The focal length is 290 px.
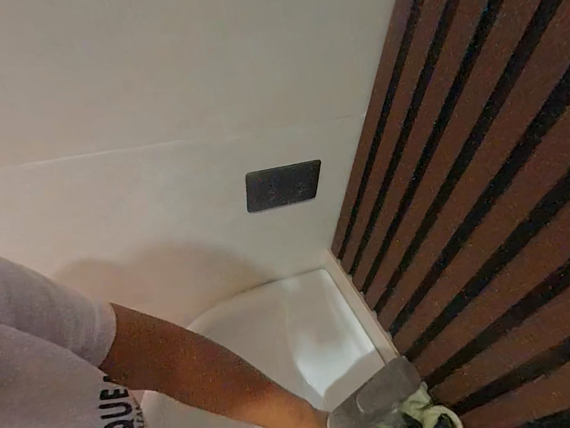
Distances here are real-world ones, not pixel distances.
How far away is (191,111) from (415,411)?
47.2 centimetres

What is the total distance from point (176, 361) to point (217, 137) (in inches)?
10.16

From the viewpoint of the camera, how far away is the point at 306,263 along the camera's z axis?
591 mm

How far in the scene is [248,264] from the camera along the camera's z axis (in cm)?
54.8

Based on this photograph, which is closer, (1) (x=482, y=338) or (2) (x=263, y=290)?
(1) (x=482, y=338)

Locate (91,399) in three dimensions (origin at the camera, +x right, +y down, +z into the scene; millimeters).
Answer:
(-136, 130, 205)

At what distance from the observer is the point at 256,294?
585 millimetres

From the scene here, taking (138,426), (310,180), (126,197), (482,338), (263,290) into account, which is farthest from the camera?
(263,290)

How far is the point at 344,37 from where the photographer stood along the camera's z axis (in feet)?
0.759

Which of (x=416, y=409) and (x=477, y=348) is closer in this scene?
(x=477, y=348)

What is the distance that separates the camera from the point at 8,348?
0.570 feet

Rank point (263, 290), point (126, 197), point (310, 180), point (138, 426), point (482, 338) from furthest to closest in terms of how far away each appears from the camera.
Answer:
point (263, 290)
point (310, 180)
point (126, 197)
point (482, 338)
point (138, 426)

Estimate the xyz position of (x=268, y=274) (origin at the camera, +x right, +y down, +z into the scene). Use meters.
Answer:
(-0.033, 0.121, 0.580)

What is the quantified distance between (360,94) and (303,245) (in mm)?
301

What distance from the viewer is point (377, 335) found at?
0.562 m

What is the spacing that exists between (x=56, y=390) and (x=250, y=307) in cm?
40.3

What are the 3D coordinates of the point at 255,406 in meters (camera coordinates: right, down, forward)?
(-0.036, 0.236, 0.357)

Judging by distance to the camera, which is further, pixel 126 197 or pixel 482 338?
pixel 126 197

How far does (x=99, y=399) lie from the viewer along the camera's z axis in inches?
8.29

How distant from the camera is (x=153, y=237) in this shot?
41.9 centimetres

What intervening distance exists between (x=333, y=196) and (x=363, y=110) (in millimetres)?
167

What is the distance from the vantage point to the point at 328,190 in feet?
1.627

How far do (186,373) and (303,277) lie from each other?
12.42 inches
